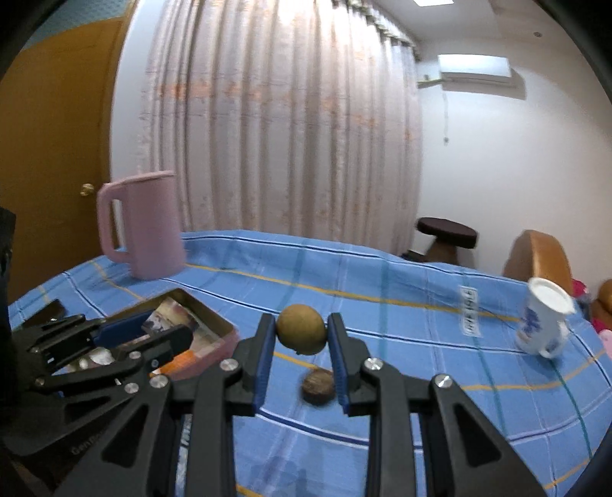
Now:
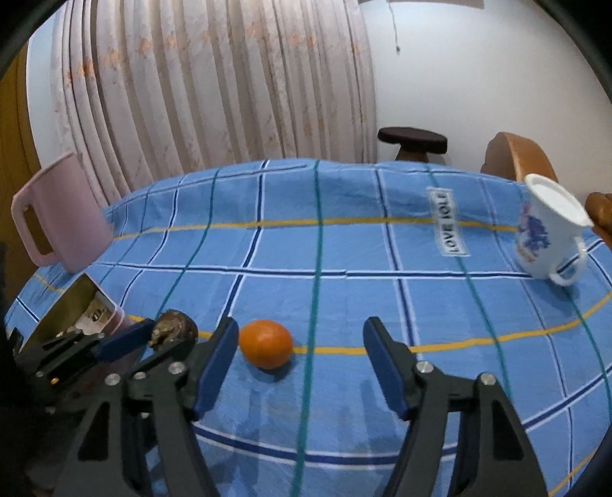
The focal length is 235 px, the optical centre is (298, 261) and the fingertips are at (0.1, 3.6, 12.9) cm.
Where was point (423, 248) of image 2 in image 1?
[450, 328]
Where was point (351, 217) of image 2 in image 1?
[404, 301]
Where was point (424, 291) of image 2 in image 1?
[448, 355]
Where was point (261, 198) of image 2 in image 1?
[342, 274]
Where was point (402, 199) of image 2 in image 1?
[441, 292]
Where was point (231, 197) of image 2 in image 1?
[317, 266]
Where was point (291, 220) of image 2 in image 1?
[363, 295]
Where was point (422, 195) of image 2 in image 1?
[455, 291]
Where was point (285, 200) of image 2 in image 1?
[361, 280]
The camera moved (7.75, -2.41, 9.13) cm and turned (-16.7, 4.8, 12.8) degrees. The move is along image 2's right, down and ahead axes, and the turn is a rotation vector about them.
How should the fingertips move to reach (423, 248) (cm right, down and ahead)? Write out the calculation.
In image 1: (450, 328)
Lens distortion: too large to triangulate
Depth by eye ≈ 22.6 cm
Right of the camera ≈ 13.4 cm
Down from the camera ≈ -1.4 cm
Offset = (right, down, depth) - fingertips = (13.4, -1.4, 22.6) - (0.1, 3.6, 12.9) = (13.3, -5.0, 9.7) cm
Between the fingers? no
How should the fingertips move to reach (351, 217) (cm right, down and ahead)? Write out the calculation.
In image 1: (404, 301)
Lens distortion: too large to triangulate
Depth by eye ≈ 26.5 cm
Right of the camera ≈ 6.2 cm
Down from the camera ≈ -5.1 cm
Offset = (right, down, depth) - fingertips = (6.2, -5.1, 26.5) - (0.1, 3.6, 12.9) = (6.1, -8.7, 13.6) cm
Between the fingers? no
